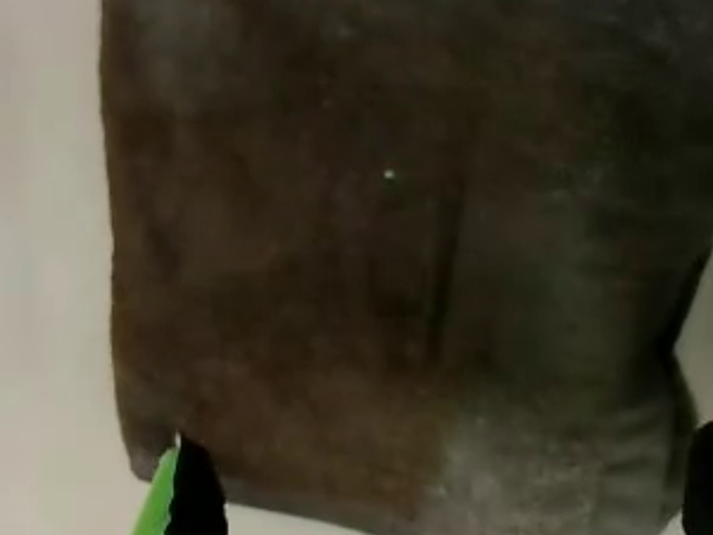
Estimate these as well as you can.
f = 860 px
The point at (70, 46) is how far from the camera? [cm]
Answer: Roughly 23.4 centimeters
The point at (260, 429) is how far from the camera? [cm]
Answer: Roughly 24.3 centimeters
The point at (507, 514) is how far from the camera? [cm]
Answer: Roughly 21.8 centimeters
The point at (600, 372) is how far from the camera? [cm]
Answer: Roughly 19.4 centimeters
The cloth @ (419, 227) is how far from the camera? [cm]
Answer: Roughly 20.4 centimeters
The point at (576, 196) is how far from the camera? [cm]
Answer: Roughly 18.4 centimeters
